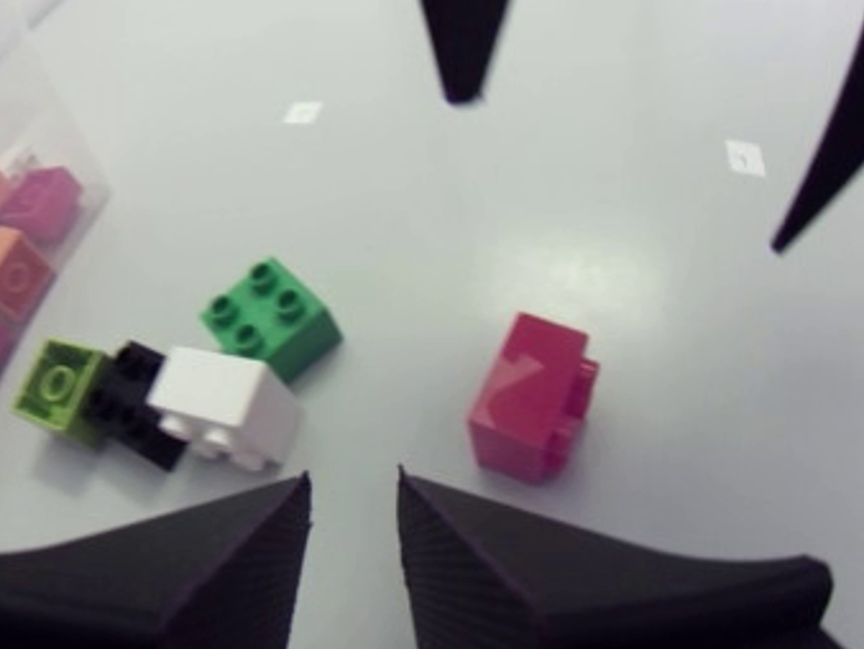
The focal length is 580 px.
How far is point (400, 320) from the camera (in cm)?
18.5
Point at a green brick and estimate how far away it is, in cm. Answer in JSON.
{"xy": [269, 318], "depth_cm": 17.4}
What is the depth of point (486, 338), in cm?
17.3
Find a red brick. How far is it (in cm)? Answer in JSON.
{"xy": [532, 399], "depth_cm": 12.6}
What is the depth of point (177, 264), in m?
0.228
